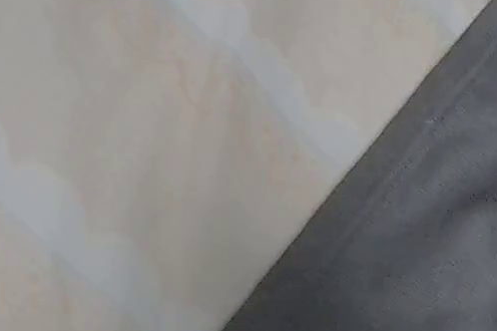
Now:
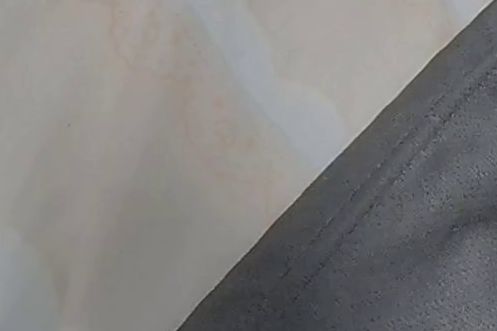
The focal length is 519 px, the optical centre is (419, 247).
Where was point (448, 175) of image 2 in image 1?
[450, 167]
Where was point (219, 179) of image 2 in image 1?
[273, 186]
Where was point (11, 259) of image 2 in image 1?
[128, 256]
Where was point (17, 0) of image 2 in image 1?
[108, 68]
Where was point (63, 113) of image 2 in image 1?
[155, 149]
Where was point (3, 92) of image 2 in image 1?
[108, 138]
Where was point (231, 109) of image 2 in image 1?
[277, 134]
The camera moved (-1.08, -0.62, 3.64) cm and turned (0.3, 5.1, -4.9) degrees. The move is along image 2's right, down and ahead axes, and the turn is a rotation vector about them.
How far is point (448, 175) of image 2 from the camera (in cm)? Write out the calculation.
Match in image 1: (450, 167)
Lens distortion: small
Corrected for the turn = (450, 167) rotated by (-0.3, -5.1, 4.9) degrees = (410, 171)
Parallax in x = 410 - 448 = -38 px
Pixels from centre = 410 - 419 = -9 px
Depth = (focal length * move right - pixels from centre * move ahead) / parallax = (519 * (-1.08) - (-9) * 3.64) / (-38) = (-560.52 - (-32.76)) / (-38) = -527.76 / (-38) = 13.9 cm
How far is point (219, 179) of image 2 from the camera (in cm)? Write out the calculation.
Match in image 1: (273, 186)
Lens distortion: too large to triangulate
Estimated depth: about 10.8 cm
